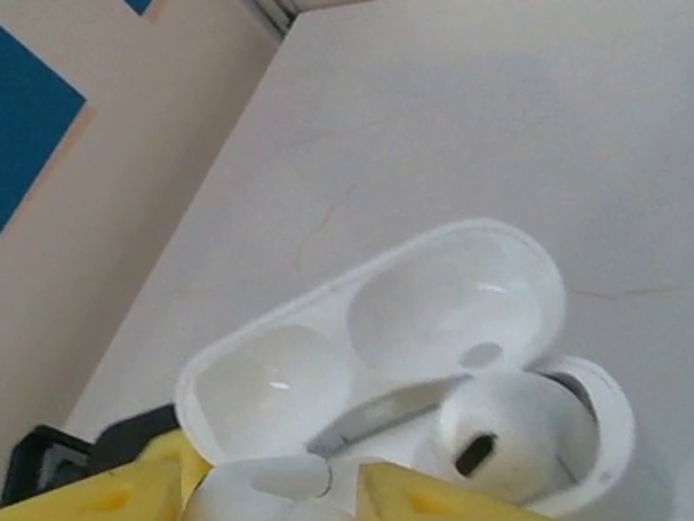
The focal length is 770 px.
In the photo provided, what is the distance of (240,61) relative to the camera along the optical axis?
87.0 centimetres

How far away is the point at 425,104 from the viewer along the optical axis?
0.649 meters

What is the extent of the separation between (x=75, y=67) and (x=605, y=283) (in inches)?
20.63

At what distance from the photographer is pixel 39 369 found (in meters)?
0.725

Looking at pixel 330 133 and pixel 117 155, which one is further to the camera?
pixel 117 155

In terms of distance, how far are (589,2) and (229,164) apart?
1.186 ft

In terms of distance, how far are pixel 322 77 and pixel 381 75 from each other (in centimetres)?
7.7

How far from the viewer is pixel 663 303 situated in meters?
0.447

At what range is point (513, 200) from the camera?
543mm

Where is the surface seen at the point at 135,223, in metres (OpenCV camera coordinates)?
(-0.224, -0.039, 0.789)

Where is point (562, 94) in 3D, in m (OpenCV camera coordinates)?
(0.154, -0.121, 0.570)

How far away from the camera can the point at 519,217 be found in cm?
53.3

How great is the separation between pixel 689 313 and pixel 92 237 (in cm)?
54.5

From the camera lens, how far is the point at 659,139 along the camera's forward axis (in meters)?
0.504

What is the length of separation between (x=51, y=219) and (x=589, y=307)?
499 mm

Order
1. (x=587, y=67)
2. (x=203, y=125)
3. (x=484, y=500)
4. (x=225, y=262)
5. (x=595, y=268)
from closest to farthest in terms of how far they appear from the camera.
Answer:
(x=484, y=500) → (x=595, y=268) → (x=587, y=67) → (x=225, y=262) → (x=203, y=125)

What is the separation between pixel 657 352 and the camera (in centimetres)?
43.4

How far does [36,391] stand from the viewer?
0.726 m

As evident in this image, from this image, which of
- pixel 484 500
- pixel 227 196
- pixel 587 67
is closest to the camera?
pixel 484 500

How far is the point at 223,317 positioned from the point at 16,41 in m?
0.321

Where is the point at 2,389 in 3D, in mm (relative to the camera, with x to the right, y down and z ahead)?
(-326, 123, 700)

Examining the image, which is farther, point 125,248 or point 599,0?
point 125,248

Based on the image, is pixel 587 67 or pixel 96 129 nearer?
pixel 587 67
